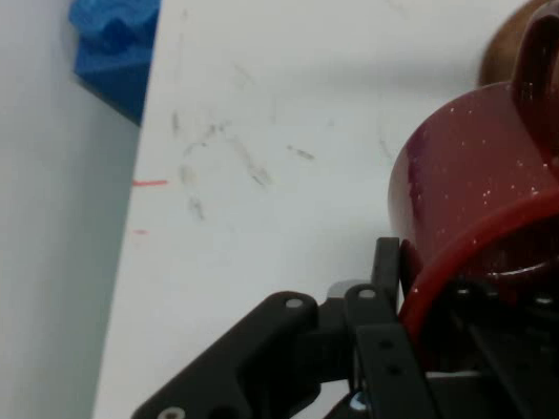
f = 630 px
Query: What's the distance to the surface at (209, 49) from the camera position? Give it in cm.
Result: 53
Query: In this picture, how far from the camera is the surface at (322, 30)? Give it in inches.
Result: 19
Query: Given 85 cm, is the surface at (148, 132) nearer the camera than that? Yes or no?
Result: Yes.
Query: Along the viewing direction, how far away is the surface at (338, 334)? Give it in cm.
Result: 14
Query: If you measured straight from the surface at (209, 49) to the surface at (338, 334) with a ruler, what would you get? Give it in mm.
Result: 425
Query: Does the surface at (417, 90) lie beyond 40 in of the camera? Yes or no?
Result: No.
